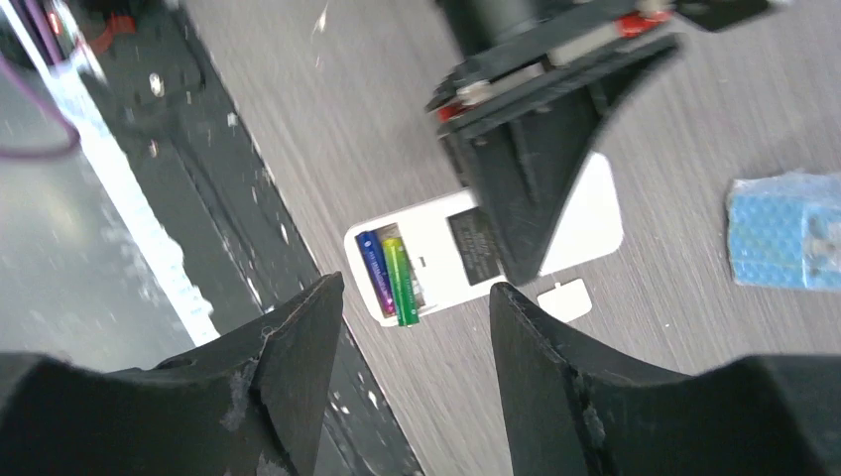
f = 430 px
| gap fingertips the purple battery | 2.5 inches |
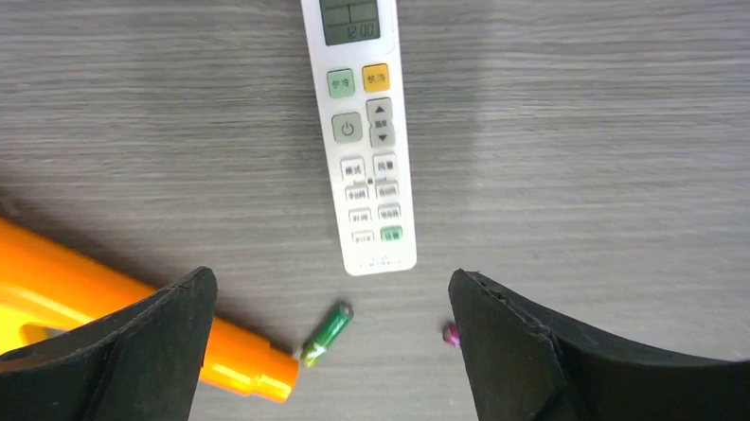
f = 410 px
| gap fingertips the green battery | 3.1 inches |
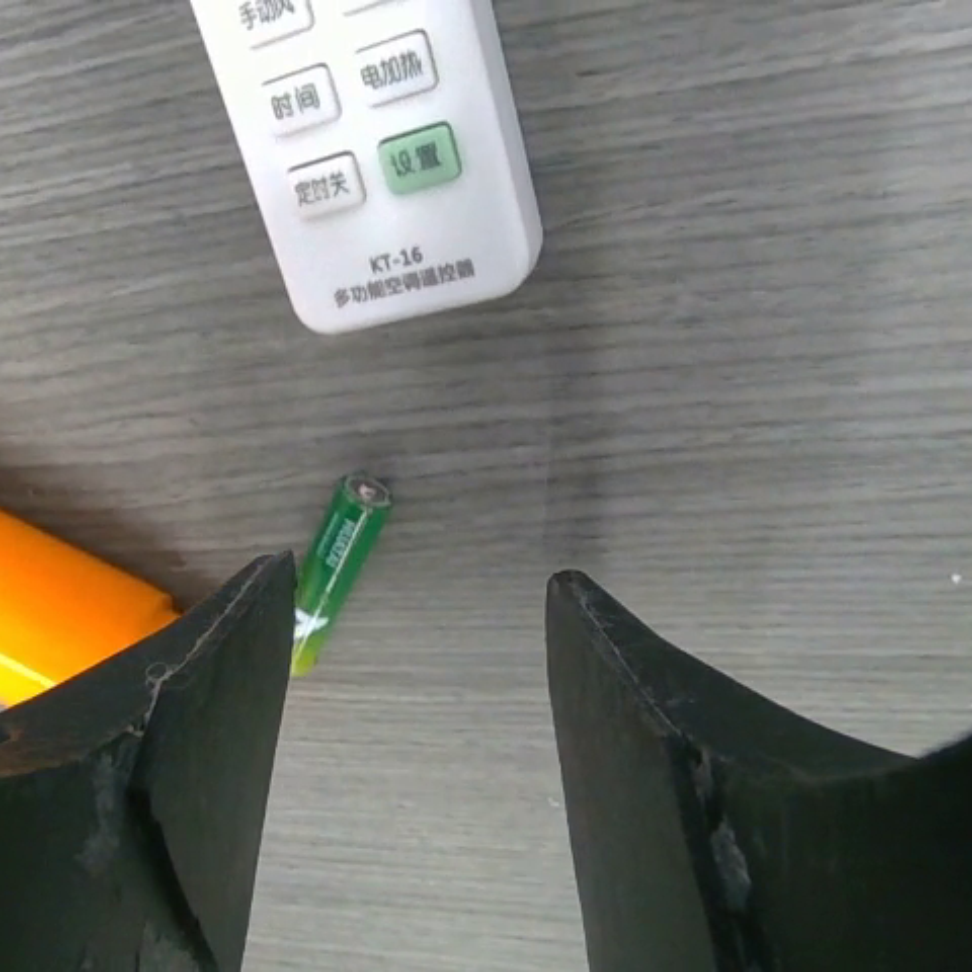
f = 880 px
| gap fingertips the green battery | 0.7 inches |
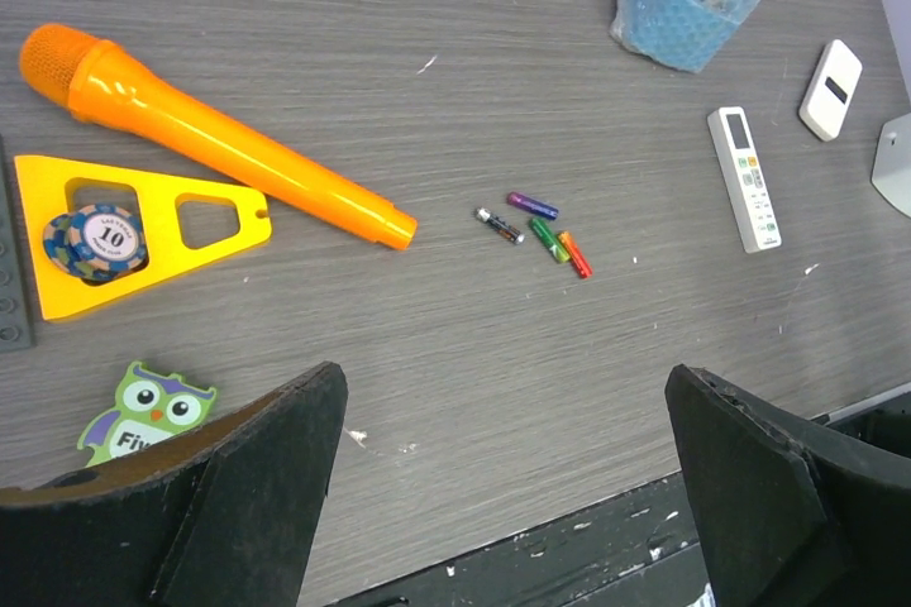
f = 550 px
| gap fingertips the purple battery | 12.3 inches |
